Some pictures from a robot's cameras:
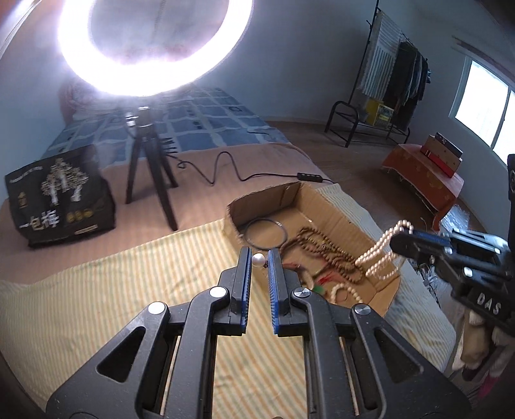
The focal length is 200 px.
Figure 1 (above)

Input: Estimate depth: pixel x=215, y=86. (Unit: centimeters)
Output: around 136.3 centimetres
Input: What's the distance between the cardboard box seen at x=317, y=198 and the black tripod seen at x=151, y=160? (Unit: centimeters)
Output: around 28.7 centimetres
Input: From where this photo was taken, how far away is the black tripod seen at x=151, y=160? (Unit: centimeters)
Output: around 26.4 centimetres
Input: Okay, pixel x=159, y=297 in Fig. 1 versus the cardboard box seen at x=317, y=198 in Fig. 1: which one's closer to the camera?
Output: pixel x=159, y=297 in Fig. 1
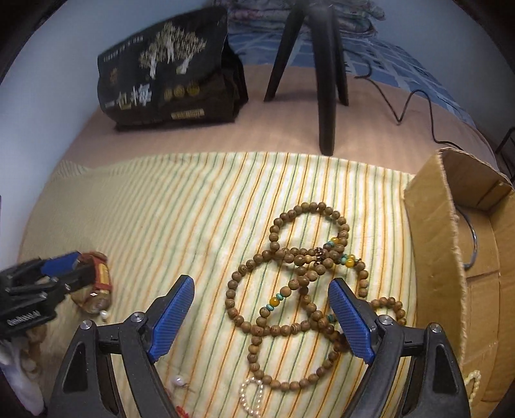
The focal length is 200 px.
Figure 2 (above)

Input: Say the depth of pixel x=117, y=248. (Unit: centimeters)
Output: around 15.3 centimetres
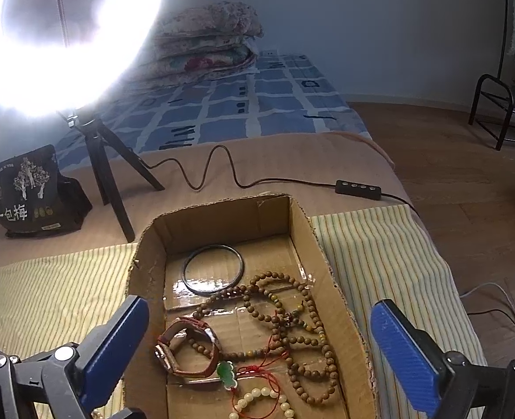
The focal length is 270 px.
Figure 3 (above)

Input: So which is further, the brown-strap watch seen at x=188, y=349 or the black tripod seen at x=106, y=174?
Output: the black tripod
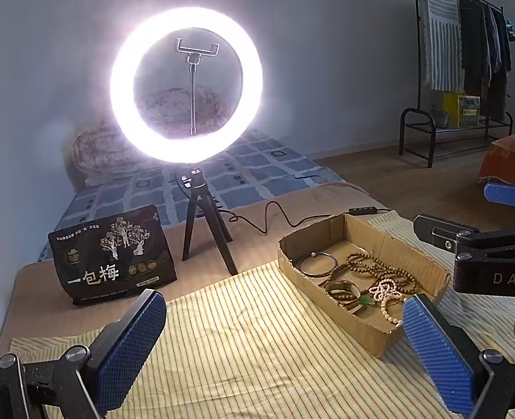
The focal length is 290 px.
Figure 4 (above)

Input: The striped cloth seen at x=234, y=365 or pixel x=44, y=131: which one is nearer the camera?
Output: the striped cloth seen at x=234, y=365
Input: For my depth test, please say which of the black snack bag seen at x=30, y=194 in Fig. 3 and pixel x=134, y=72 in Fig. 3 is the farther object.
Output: pixel x=134, y=72 in Fig. 3
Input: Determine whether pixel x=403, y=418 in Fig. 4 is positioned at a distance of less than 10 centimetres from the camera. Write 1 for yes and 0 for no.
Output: 0
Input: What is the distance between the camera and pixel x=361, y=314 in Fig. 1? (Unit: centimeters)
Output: around 6.0 centimetres
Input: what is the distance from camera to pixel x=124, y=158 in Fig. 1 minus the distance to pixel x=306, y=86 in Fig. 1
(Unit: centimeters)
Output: around -123.0 centimetres
